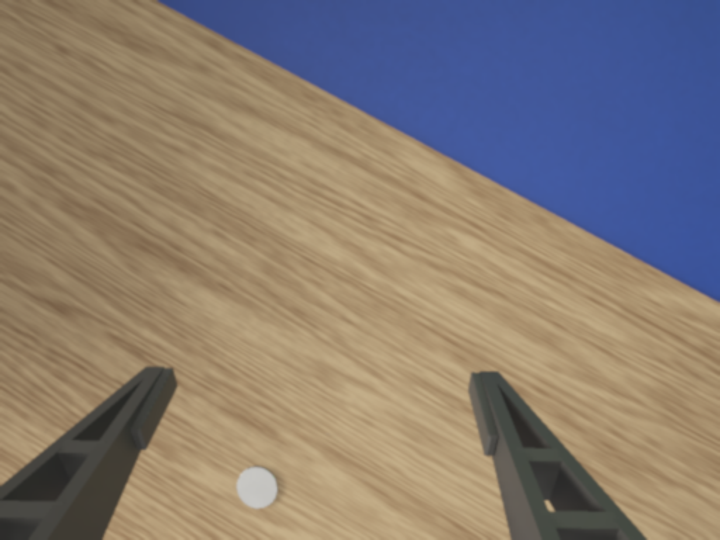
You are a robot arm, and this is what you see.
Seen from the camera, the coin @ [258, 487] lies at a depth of 8.8 inches.
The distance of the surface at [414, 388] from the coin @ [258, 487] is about 3.5 inches.
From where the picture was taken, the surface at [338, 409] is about 8.7 inches away.
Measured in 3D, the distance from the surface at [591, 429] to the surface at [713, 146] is 5.4 inches.
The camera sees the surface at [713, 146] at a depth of 8.1 inches.
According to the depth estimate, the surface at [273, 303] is 8.8 inches from the camera.
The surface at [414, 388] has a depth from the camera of 8.5 inches.
